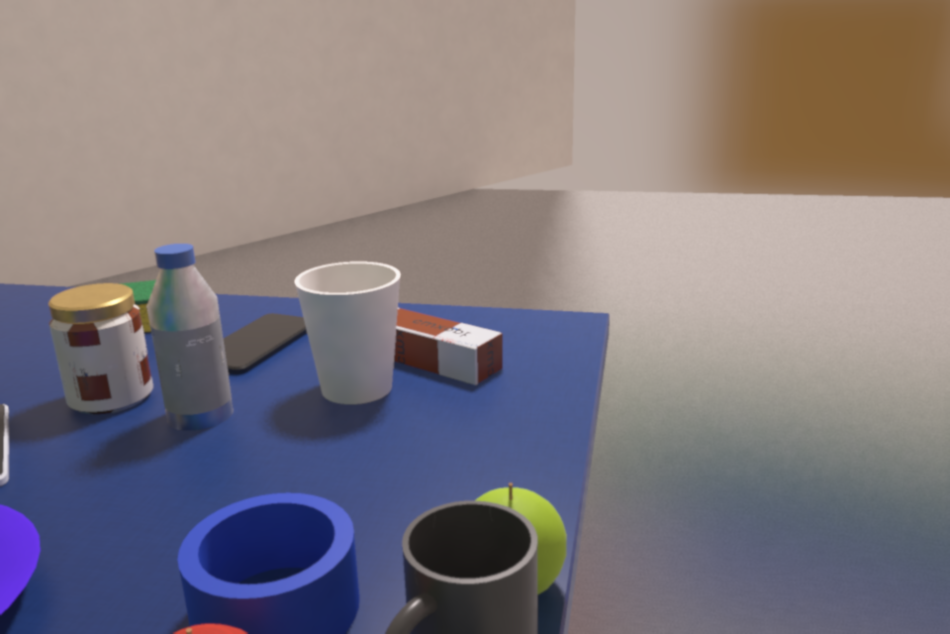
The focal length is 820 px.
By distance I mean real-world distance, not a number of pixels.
Question: I want to know how far point (x=358, y=299) is from point (x=140, y=348). Roughly is fine. Reply in plain English.
Answer: 21 centimeters or so.

Question: How much is the distance from the bottle at (x=188, y=343) to the jar at (x=100, y=348)? Roughly is fine. Reply in plain English.
Answer: It's about 9 centimeters.

Question: Work out how far the jar at (x=100, y=348) is from the camera's viewpoint. Roughly is fine. Reply in plain English.
Answer: That's 70 centimeters.

Question: i need the depth for the cup at (x=351, y=328)
Roughly is fine. Reply in plain English.
Answer: About 69 centimeters from the camera.

Question: Taking depth into account, what's the distance between point (x=901, y=421) and the cup at (x=351, y=328)? Roughly is fine. Reply in plain English.
Answer: Straight line: 194 centimeters.

